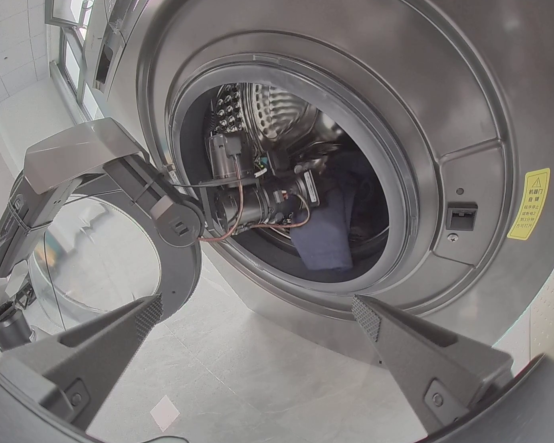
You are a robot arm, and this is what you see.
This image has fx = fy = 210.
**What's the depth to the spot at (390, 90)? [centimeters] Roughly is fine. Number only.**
10

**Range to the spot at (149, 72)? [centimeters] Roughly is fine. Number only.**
18

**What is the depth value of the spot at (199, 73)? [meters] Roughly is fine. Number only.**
0.15

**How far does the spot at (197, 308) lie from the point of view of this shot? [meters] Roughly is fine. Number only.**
0.76

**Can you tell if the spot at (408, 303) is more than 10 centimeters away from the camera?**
Yes

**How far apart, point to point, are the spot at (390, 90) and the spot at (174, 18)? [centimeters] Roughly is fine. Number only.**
18

